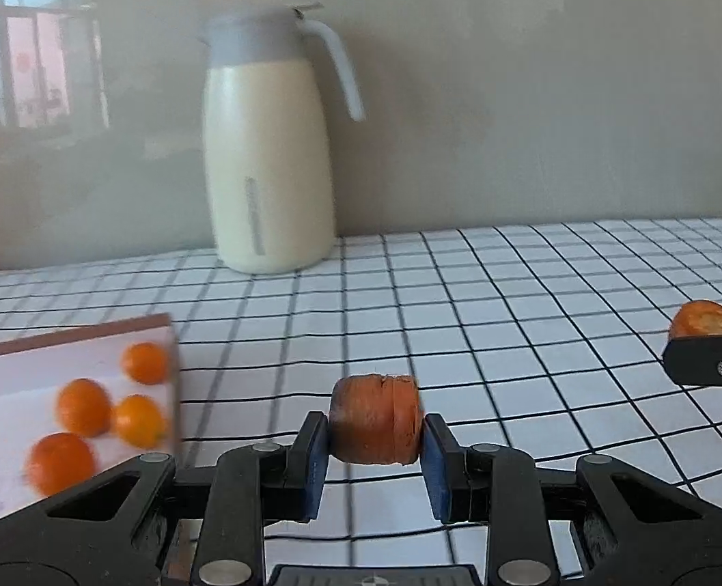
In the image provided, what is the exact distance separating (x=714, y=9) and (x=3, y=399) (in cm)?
93.3

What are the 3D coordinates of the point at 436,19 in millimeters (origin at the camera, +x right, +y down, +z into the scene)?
(85, -316, 525)

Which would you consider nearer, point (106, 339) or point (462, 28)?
point (106, 339)

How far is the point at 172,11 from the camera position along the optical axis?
507mm

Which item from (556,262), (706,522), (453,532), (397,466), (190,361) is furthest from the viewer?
(556,262)

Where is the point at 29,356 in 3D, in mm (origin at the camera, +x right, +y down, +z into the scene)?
(-255, 48, 331)

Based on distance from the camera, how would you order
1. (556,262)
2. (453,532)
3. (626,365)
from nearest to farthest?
(453,532) < (626,365) < (556,262)

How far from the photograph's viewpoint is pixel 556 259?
51.8 cm

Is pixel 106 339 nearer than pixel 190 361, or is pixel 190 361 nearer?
pixel 106 339

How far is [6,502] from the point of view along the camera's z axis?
23.5 cm

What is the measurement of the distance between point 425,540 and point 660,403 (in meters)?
0.190

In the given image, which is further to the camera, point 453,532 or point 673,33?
point 673,33

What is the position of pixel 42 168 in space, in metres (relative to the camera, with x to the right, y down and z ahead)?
(-0.424, -0.167, 0.570)

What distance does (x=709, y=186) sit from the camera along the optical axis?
0.615 meters

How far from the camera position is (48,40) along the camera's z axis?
50.4 cm

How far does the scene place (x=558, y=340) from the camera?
0.378 metres

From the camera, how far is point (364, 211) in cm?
61.5

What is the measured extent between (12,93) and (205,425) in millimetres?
550

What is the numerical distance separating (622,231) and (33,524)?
0.665m

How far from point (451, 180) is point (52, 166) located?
520mm

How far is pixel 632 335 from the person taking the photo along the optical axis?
0.375m

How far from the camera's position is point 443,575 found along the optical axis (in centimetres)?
6.0

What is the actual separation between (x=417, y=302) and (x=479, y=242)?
0.551 feet
